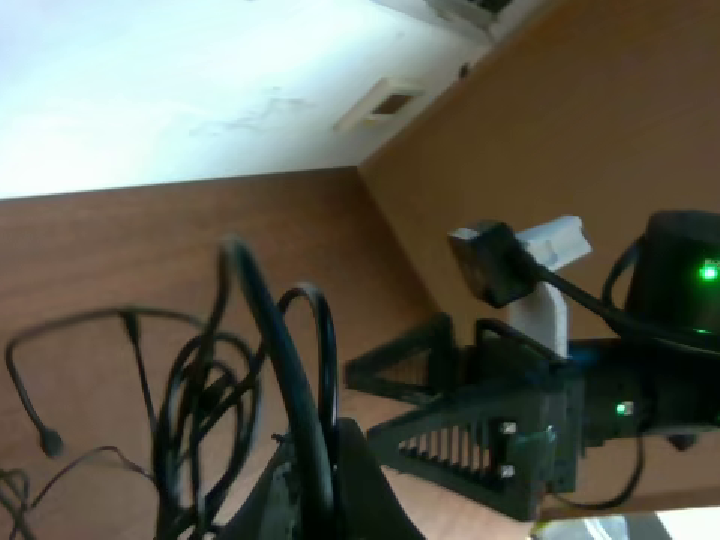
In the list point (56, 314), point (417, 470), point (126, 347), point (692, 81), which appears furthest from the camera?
point (692, 81)

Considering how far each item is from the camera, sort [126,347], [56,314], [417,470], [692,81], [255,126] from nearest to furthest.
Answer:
[417,470]
[56,314]
[126,347]
[255,126]
[692,81]

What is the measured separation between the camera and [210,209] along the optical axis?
74.0 centimetres

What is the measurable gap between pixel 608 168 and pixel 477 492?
764 millimetres

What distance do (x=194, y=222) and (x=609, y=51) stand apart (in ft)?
2.361

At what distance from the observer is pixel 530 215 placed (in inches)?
36.15

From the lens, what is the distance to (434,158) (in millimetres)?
993

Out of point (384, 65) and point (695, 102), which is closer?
point (384, 65)

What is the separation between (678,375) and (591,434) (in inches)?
2.23

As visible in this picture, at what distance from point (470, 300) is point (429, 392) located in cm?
72.0

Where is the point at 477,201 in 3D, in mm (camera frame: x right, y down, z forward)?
(227, -133, 963)

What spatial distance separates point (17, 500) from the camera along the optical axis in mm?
416

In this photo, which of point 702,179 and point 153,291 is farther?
point 702,179

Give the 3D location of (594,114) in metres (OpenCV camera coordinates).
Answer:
(0.393, -0.262, 0.837)

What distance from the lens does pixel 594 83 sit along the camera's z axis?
2.721 ft

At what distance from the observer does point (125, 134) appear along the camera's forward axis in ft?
1.774

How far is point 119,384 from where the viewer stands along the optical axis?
52.4 centimetres

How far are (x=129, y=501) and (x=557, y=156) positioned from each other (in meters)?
0.827

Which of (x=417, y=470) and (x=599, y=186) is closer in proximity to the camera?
(x=417, y=470)

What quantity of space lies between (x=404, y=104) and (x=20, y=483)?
79.0cm

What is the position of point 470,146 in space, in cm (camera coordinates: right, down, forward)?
(21.0, -23.9, 95.1)

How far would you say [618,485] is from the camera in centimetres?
90.5

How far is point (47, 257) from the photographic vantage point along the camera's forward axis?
53.3cm
